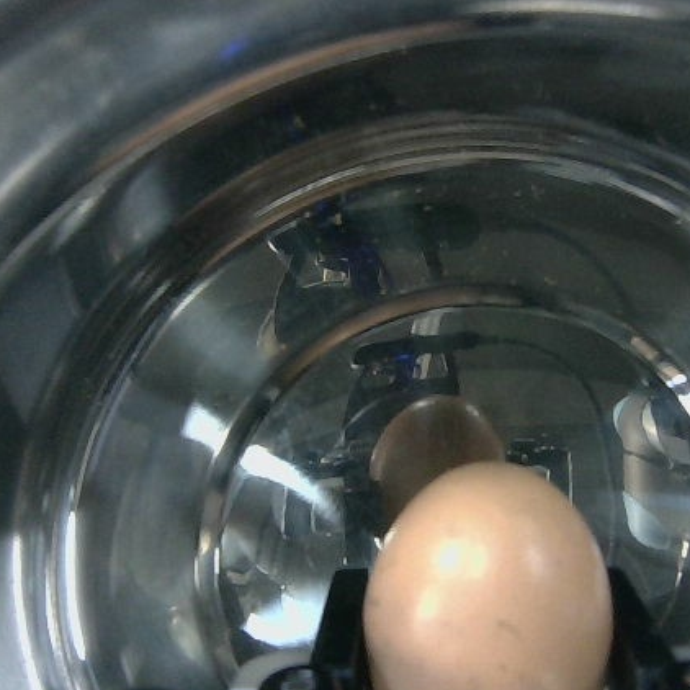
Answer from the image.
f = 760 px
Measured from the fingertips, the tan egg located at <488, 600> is 6 cm away.
